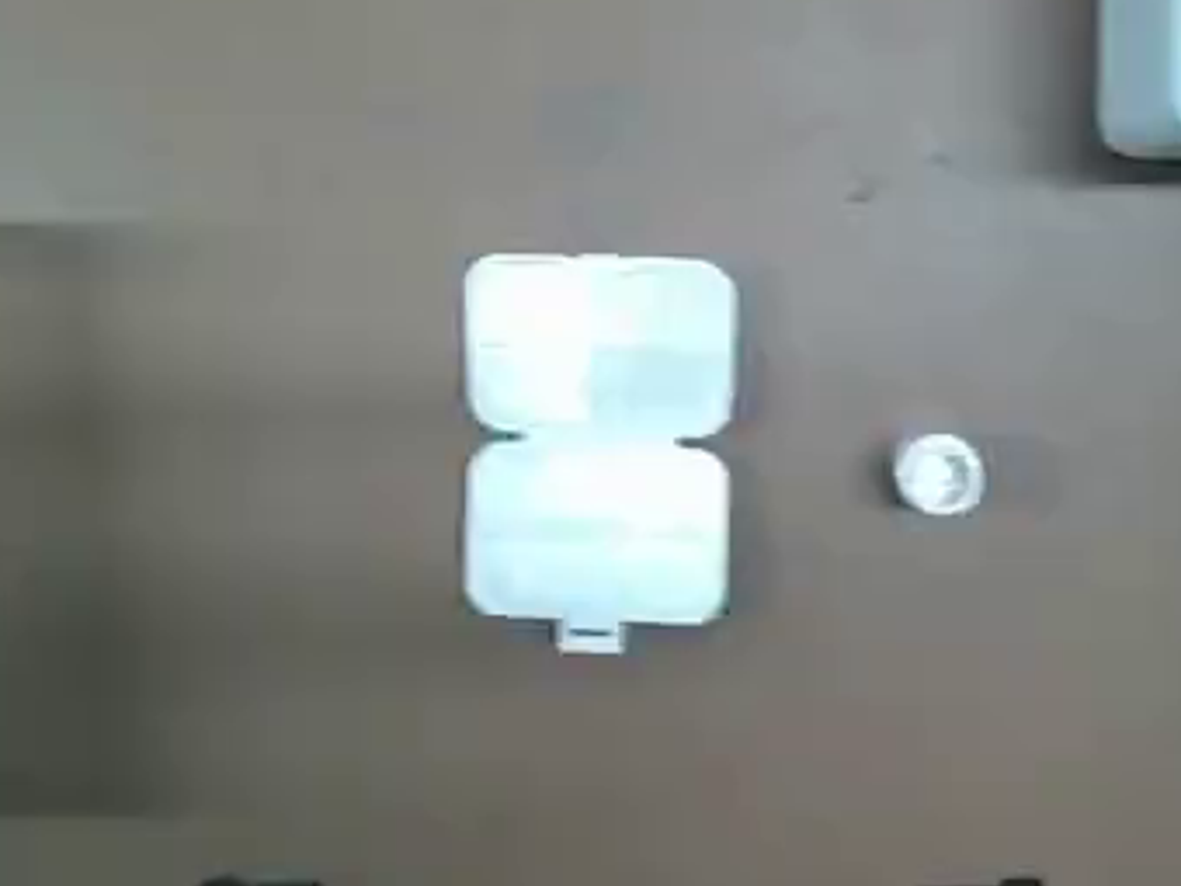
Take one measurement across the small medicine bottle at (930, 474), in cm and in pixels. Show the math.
Physical size: about 4.4 cm
Edge pixels: (887, 474), (988, 474)
Apparent size = 988 - 887 = 101 px
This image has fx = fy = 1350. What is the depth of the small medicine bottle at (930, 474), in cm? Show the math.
Depth = focal length * physical size / apparent size = 1350 * 4.4 / 101 = 58.8 cm
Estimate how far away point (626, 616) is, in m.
0.574
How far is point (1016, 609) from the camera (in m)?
0.593
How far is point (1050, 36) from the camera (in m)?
0.554
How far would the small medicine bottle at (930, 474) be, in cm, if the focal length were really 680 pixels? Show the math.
Depth = focal length * physical size / apparent size = 680 * 4.4 / 101 = 29.6 cm
